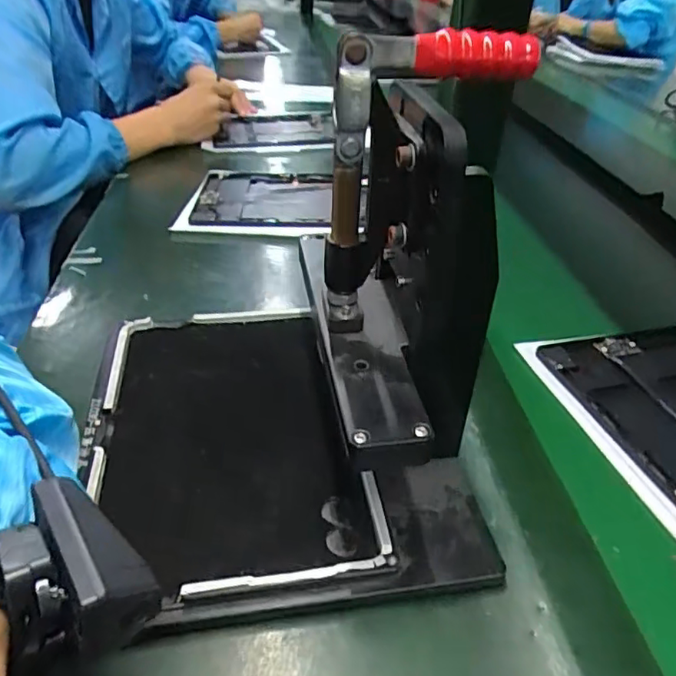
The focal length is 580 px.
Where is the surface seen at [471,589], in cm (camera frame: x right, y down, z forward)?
(7.2, 13.6, 31.4)

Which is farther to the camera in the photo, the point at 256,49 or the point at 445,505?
the point at 256,49

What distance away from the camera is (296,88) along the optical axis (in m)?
1.325

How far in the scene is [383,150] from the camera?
0.965ft

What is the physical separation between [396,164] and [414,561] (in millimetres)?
211

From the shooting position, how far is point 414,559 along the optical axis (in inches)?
12.60

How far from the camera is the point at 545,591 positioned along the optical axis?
318mm

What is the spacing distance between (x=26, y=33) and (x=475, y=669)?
845 mm

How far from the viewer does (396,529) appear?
333 mm

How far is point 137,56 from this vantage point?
1.136 metres

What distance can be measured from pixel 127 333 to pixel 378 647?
0.302 metres

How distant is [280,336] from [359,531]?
0.645ft

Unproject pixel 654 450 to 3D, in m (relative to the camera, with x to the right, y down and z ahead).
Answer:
(0.222, 0.079, 0.407)

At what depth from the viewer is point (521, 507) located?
0.367 m

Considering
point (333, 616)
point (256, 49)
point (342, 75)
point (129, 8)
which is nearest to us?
point (342, 75)

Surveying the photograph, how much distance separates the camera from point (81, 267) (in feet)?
1.943

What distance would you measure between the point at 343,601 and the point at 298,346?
8.25 inches

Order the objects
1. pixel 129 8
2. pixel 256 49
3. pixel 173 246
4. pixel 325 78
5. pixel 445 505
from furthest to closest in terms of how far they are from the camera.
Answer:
pixel 256 49 → pixel 325 78 → pixel 129 8 → pixel 173 246 → pixel 445 505

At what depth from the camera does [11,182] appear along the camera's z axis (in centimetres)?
73.3

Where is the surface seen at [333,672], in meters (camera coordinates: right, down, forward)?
(-0.002, 0.161, 0.280)

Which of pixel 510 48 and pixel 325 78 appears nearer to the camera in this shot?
pixel 510 48

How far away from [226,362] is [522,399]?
0.762 ft

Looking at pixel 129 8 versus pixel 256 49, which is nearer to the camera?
pixel 129 8
